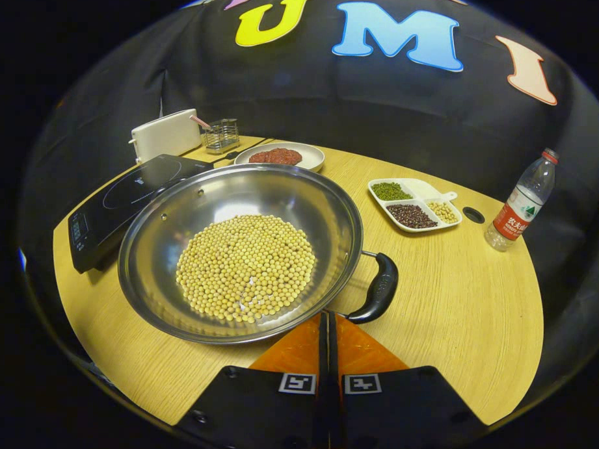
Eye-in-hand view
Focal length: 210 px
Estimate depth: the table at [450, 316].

About 17.6 centimeters

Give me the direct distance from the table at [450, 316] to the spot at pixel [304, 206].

About 24.7 centimeters

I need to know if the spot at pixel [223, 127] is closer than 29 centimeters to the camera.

Nope

